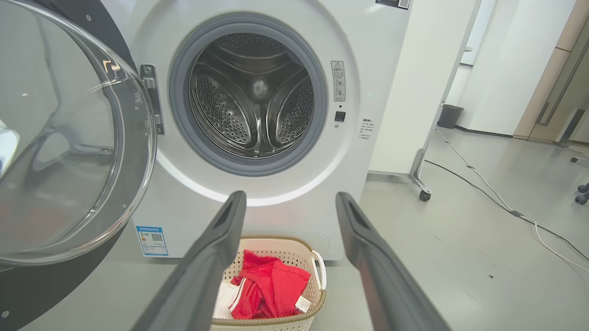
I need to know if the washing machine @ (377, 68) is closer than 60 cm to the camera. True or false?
True
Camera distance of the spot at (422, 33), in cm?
Roughly 98.5 cm
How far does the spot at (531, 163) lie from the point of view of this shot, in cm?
Roughly 204.7 cm
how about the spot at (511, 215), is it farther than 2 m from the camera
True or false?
False
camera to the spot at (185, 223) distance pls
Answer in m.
Roughly 0.589 m
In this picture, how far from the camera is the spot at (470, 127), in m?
Roughly 2.906 m
